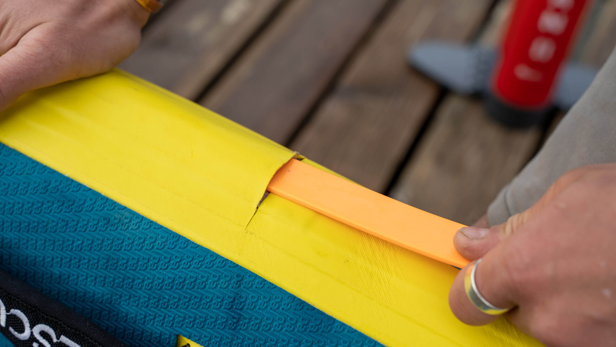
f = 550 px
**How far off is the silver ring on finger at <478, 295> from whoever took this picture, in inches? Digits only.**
8.6

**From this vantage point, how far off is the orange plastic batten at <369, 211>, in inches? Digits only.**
10.1

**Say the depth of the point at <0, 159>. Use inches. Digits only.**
10.8

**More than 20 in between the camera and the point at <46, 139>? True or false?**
false

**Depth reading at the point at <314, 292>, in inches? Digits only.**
9.7

